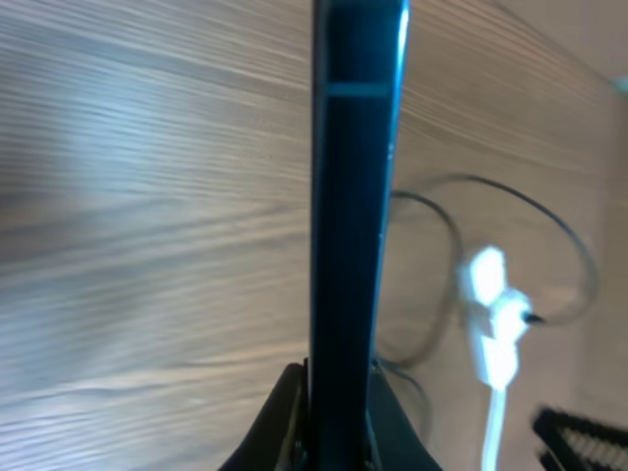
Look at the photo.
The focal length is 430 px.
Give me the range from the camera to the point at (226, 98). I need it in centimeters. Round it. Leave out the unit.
31

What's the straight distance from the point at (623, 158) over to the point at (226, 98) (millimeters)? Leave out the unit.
844

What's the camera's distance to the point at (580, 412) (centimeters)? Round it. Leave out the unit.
87

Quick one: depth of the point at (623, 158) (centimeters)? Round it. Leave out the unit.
82

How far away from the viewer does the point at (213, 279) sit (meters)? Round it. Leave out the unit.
0.32

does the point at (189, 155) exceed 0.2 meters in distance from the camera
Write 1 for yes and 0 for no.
1

